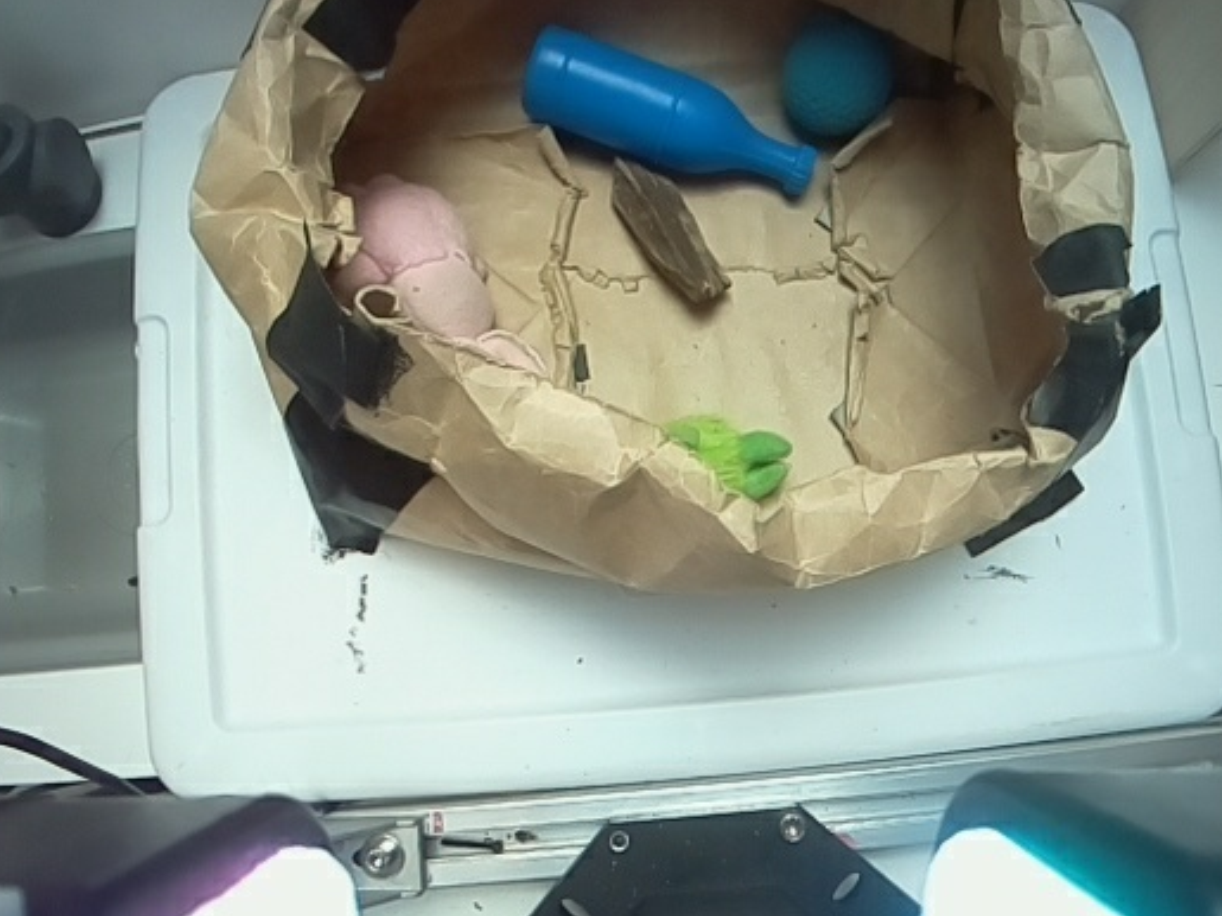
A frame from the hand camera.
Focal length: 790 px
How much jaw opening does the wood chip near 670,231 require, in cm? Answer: About 2.5 centimeters
